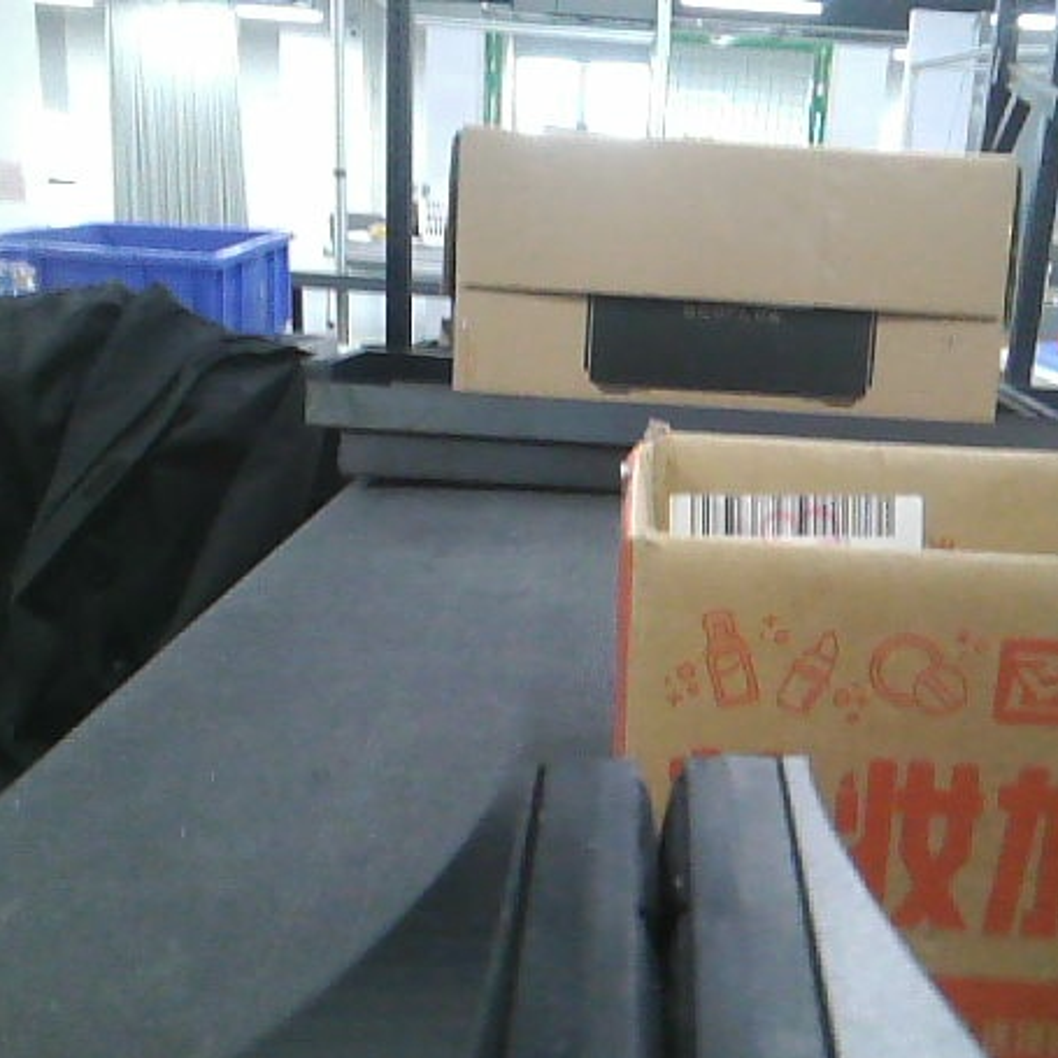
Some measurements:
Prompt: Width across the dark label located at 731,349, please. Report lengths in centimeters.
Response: 7.4 cm, roughly.

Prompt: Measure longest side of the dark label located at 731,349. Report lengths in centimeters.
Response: I'd say 23.4 cm.

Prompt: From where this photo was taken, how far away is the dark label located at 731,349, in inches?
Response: It's roughly 37.6 in from the lens.

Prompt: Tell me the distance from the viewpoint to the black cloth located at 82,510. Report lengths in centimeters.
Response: Roughly 113.2 cm.

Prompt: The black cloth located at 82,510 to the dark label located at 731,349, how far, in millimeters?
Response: I get 661 mm.

